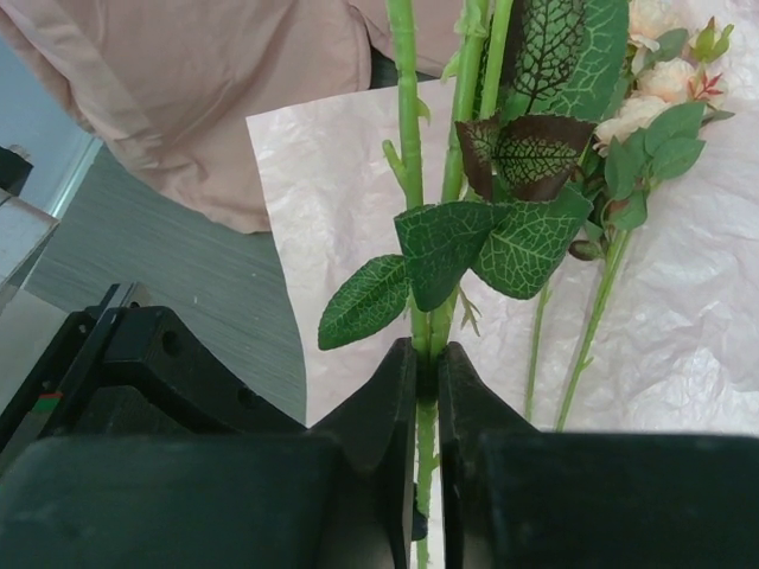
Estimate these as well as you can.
Prompt: From this photo, how wide is the bloom seen at (663, 82)?
Response: about 36 millimetres

Prompt: Estimate depth: the leafy stem seen at (614, 255).
Response: about 425 millimetres

